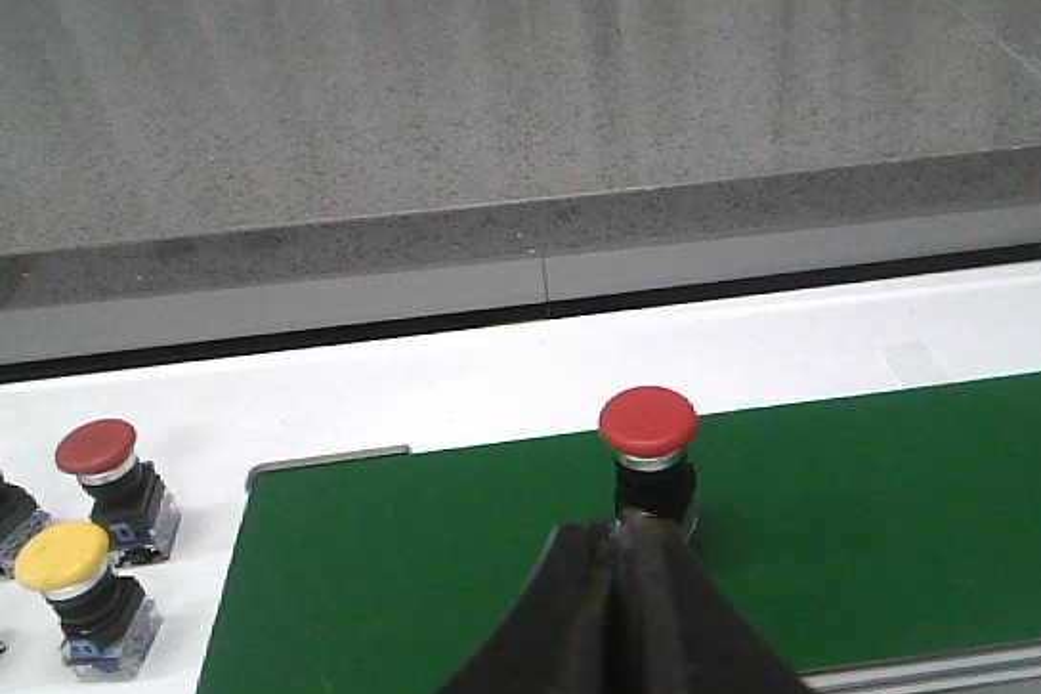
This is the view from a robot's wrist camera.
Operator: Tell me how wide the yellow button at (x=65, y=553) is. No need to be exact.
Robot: 0.04 meters
